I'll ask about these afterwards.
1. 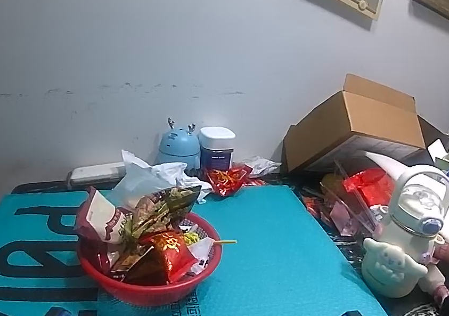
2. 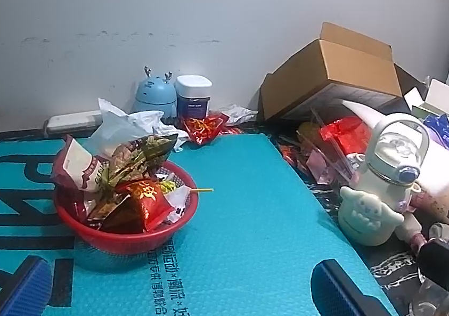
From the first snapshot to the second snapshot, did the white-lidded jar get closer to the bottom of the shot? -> no
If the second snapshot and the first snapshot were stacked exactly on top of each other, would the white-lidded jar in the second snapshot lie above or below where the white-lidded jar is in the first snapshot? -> above
